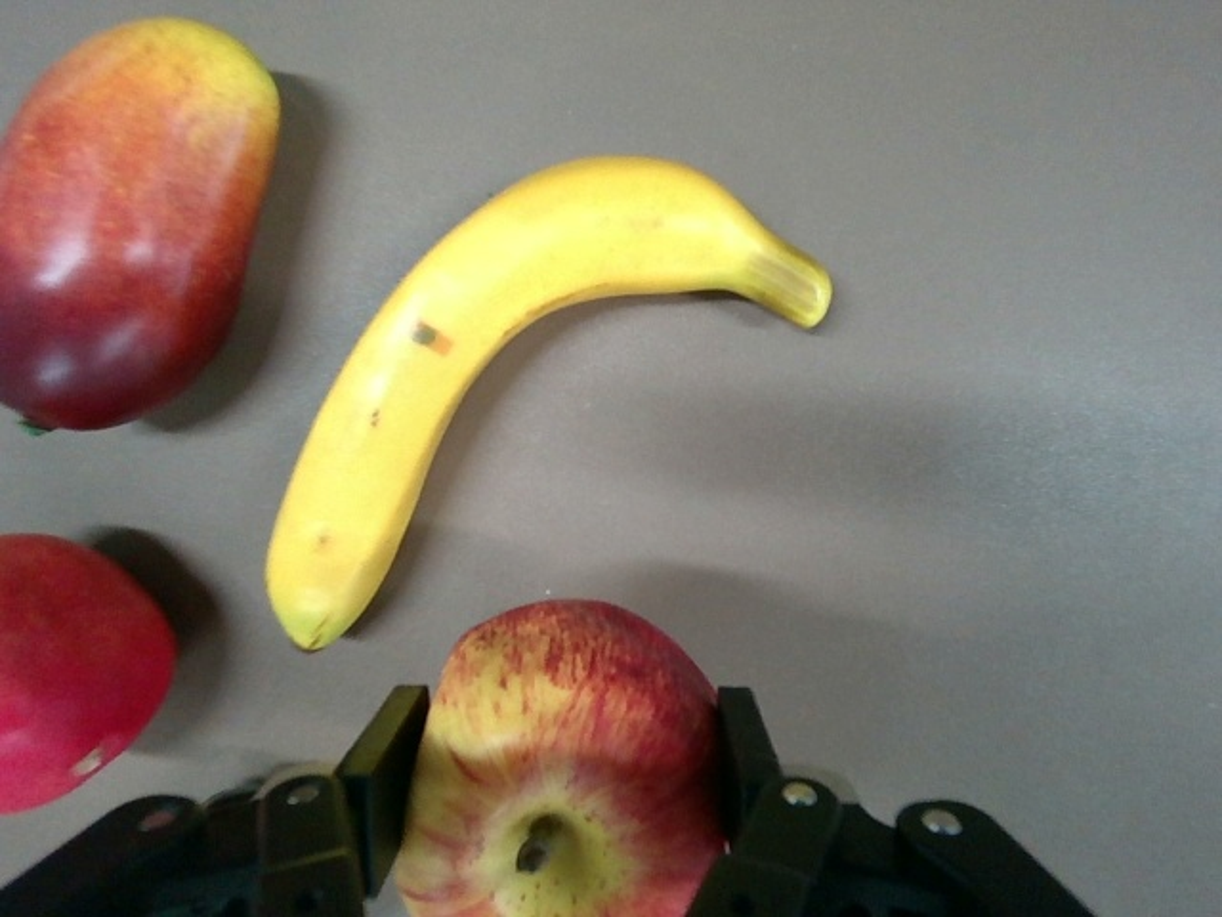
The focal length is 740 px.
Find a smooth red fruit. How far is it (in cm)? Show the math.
Location: (86, 640)
Opposite edges: (87, 549), (87, 776)
Span in the image = 776 − 549 = 227 px
True span ≈ 6.5 cm
Depth = focal length × true span / span in the image = 740 × 6.5 / 227 = 21.2 cm
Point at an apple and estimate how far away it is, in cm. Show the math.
Location: (562, 801)
Opposite edges: (419, 758), (716, 758)
Span in the image = 716 − 419 = 297 px
True span ≈ 5.4 cm
Depth = focal length × true span / span in the image = 740 × 5.4 / 297 = 13.5 cm
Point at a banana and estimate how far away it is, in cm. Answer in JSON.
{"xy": [583, 230], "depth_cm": 19.5}
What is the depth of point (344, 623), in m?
0.22
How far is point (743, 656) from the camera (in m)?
0.24
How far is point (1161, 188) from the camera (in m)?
0.21
